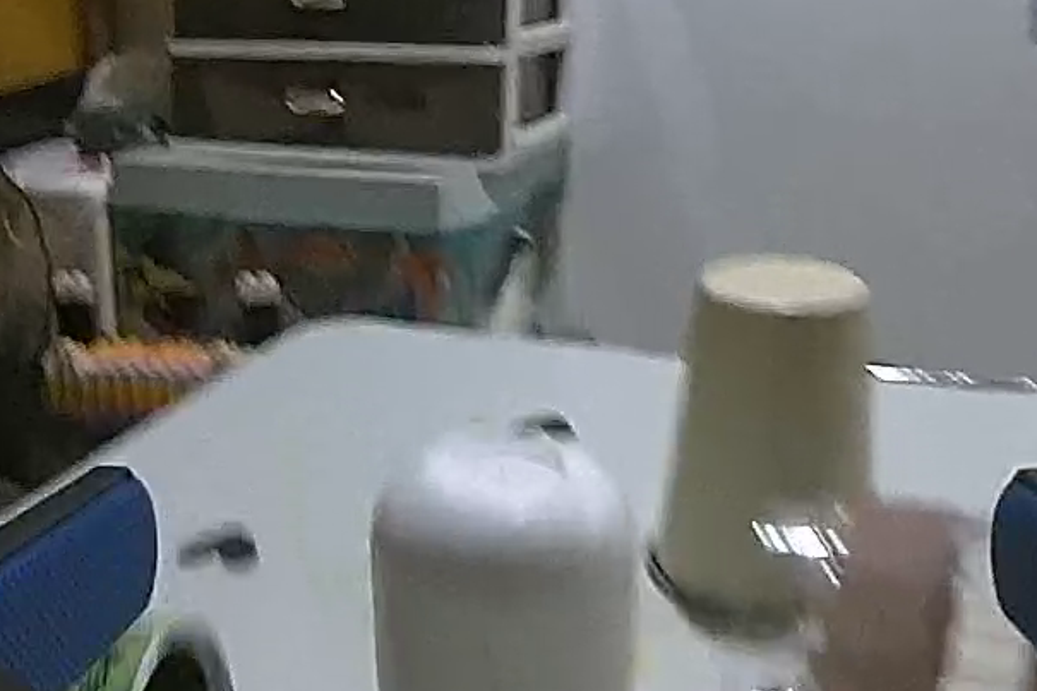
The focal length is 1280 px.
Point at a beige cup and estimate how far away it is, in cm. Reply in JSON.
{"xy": [773, 342], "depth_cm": 39.3}
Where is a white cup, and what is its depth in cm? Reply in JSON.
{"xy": [508, 544], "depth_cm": 26.3}
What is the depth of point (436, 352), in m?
0.640
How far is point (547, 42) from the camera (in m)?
1.173
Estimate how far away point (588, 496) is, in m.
0.276
